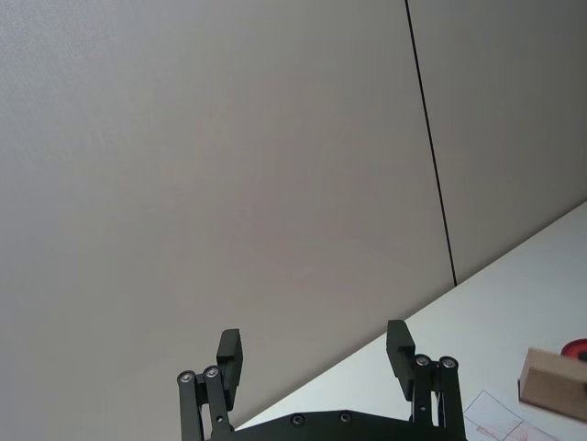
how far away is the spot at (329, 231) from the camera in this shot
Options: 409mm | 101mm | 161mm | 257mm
409mm
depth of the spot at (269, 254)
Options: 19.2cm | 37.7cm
37.7cm
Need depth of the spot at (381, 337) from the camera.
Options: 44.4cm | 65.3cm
44.4cm
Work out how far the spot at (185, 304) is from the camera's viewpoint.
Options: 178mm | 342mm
342mm
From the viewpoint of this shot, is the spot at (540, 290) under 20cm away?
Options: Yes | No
No
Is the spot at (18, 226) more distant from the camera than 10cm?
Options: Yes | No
Yes
